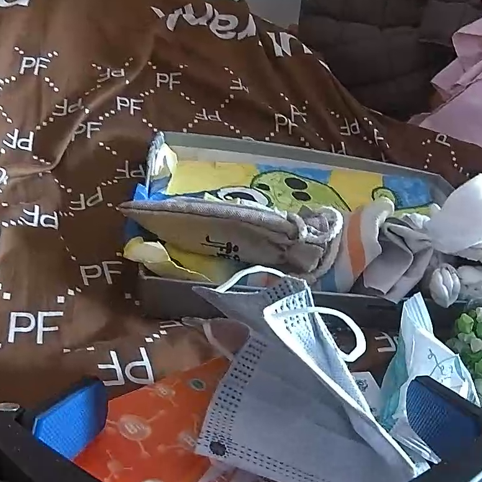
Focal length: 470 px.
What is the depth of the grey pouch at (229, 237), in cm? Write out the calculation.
True size: about 13.1 cm
Edges: (150, 232), (338, 246)
Size in pixels = sqrt((338 - 150)^2 + (246 - 232)^2) = 189 px
Depth = focal length * true size / size in pixels = 470 * 13.1 / 189 = 32.6 cm
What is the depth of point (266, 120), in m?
0.569
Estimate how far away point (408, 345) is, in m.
0.234
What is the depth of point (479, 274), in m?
0.329
